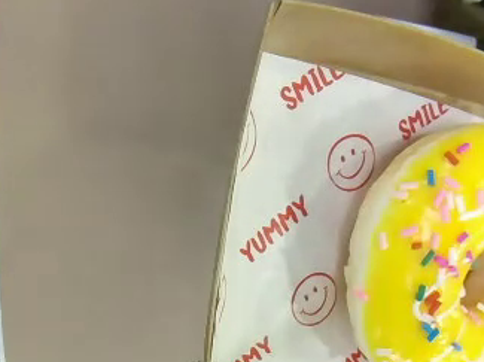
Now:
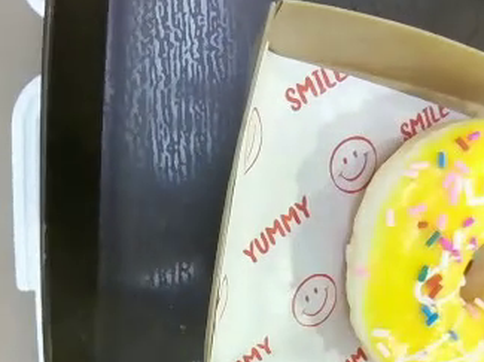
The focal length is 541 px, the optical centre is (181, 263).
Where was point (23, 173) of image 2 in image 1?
hidden
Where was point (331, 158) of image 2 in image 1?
moved
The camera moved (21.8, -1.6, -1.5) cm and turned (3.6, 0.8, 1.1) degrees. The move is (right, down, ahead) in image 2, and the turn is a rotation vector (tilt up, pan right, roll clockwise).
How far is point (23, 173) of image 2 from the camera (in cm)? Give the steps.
Match in image 1: hidden, so can't triangulate
Depth ≈ 40.3 cm
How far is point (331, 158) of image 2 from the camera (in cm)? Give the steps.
Match in image 1: it moved, so can't triangulate
Depth ≈ 16.4 cm
